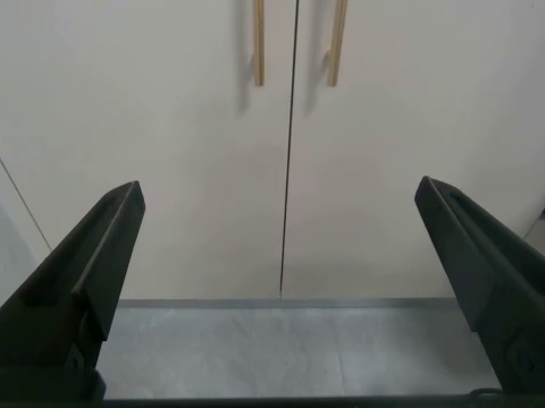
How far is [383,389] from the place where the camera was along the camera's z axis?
0.69 metres

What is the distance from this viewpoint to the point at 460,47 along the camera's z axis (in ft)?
1.34

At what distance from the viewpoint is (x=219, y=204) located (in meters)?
0.54

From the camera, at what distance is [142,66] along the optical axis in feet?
1.32

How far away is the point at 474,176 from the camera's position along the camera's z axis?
1.741 feet

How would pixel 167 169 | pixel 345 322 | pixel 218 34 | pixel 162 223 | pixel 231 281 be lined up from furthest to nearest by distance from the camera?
pixel 345 322, pixel 231 281, pixel 162 223, pixel 167 169, pixel 218 34

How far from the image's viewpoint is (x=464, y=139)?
489mm

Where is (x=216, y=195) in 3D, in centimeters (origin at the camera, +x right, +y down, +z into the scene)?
(-8.4, -1.2, 53.2)

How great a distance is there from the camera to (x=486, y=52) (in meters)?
0.41

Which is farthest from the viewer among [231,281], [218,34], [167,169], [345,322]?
[345,322]

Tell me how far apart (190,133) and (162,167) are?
68 mm

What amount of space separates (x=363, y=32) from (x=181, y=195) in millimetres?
319

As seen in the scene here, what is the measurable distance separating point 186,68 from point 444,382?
28.56 inches

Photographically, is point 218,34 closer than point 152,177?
Yes

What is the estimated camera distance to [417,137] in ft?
1.59

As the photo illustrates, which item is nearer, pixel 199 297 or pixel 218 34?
pixel 218 34

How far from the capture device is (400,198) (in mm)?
554

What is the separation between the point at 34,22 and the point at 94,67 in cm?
7.0

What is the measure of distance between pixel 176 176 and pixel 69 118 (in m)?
0.15

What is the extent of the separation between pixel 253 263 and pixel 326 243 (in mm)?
132

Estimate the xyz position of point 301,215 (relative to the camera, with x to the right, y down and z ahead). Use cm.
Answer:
(4.3, 1.9, 56.8)

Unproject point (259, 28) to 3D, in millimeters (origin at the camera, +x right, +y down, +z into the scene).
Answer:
(-14, -177, 366)
